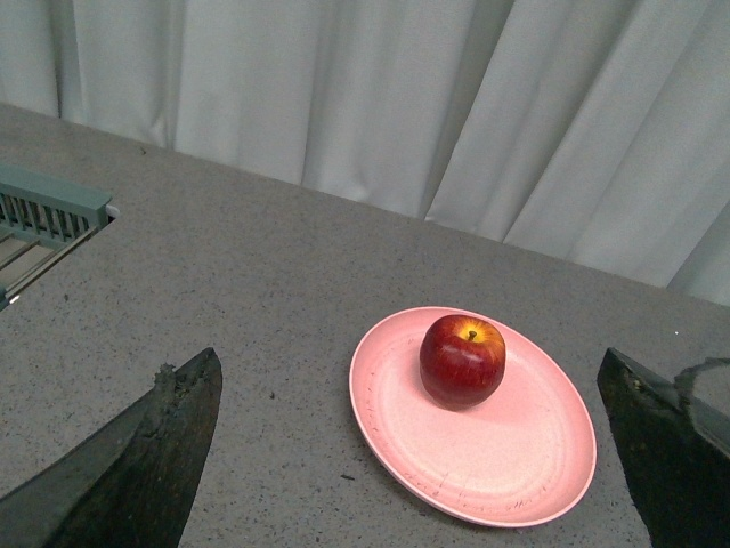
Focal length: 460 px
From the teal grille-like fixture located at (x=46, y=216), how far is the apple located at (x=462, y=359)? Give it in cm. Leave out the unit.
54.6
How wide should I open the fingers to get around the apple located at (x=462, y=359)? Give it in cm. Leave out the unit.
7.2
